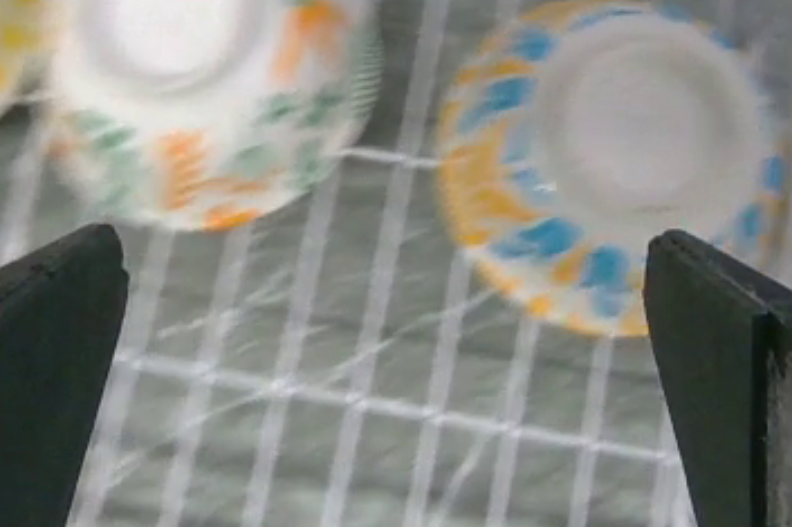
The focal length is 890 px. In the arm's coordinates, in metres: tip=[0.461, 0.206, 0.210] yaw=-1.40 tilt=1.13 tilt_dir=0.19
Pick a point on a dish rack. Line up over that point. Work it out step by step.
Dish rack: at (481, 458)
Spot straight below the gripper: (424, 310)
Gap right in the image ≈ 0.022 m
Gap up in the image ≈ -0.056 m
Image right, in the arm's axes = (cos(yaw), sin(yaw)) = (cos(-1.40), sin(-1.40)) = (0.170, -0.985)
Image up, in the arm's axes = (-sin(yaw), cos(yaw)) = (0.985, 0.170)
Move = gap right × image right + gap up × image up = 0.022 × (0.170, -0.985) + (-0.056) × (0.985, 0.170) = (-0.051, -0.031) m
Target = tip + move = (0.461, 0.206) + (-0.051, -0.031) = (0.410, 0.175) m
Length of the move = √((-0.051)² + (-0.031)²) = 0.060 m
Already lined up (within 0.02 m)? 0.060 ≥ 0.02, so no
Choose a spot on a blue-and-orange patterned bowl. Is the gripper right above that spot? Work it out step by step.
Blue-and-orange patterned bowl: at (606, 124)
Spot straight below the gripper: (424, 310)
Gap right in the image ≈ 0.056 m
Gap up in the image ≈ 0.049 m
Image right, in the arm's axes = (cos(yaw), sin(yaw)) = (cos(-1.40), sin(-1.40)) = (0.170, -0.985)
Image up, in the arm's axes = (-sin(yaw), cos(yaw)) = (0.985, 0.170)
Move = gap right × image right + gap up × image up = 0.056 × (0.170, -0.985) + 0.049 × (0.985, 0.170) = (0.058, -0.047) m
Target = tip + move = (0.461, 0.206) + (0.058, -0.047) = (0.519, 0.159) m
Length of the move = √(0.058² + (-0.047)²) = 0.075 m
Lined up (within 0.02 m)? 0.075 ≥ 0.02, so no
